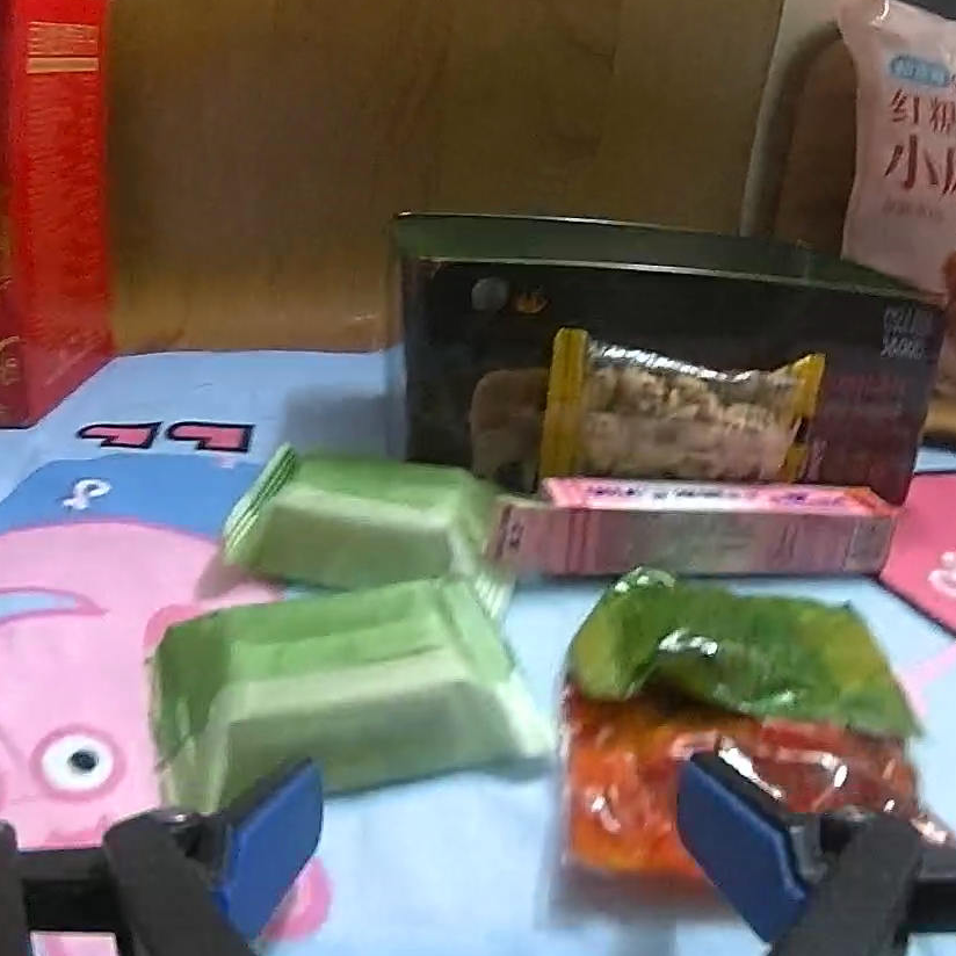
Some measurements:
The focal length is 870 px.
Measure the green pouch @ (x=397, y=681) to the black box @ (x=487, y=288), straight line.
13.1 centimeters.
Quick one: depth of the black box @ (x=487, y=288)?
25.2 centimeters.
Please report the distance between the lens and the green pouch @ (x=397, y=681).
18.2 centimeters.
